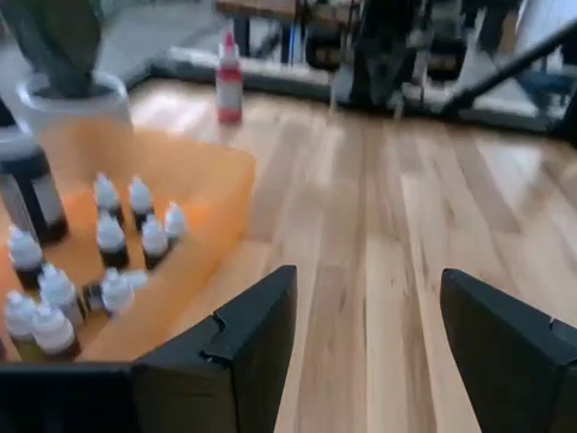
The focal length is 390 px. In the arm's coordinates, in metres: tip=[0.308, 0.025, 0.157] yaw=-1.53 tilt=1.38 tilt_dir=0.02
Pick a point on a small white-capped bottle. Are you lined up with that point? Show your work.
Small white-capped bottle: at (27, 256)
Spot straight below the gripper: below the picture
Offset right in the picture ~ -0.208 m
Offset up in the picture ~ 0.121 m
Picture right, in the arm's axes = (cos(yaw), sin(yaw)) = (cos(-1.53), sin(-1.53)) = (0.041, -0.999)
Picture up, in the arm's axes = (-sin(yaw), cos(yaw)) = (0.999, 0.041)
Move = offset right * picture right + offset up * picture up = -0.208 * (0.041, -0.999) + 0.121 * (0.999, 0.041) = (0.112, 0.213) m
Goal = tip + move = (0.308, 0.025) + (0.112, 0.213) = (0.420, 0.238) m
Length of the move = sqrt(0.112**2 + 0.213**2) = 0.241 m
Lined up (within 0.02 m)? 0.241 >= 0.02, so no
